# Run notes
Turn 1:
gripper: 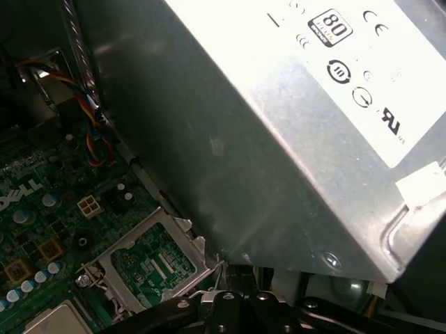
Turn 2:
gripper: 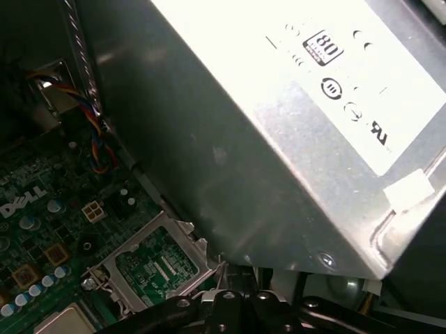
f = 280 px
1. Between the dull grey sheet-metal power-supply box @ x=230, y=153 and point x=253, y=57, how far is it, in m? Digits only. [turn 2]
0.027
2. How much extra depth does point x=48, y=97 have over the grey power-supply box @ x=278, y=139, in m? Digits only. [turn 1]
0.099
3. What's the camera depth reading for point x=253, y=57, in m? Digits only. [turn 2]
0.068
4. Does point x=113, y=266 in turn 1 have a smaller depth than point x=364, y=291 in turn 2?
yes
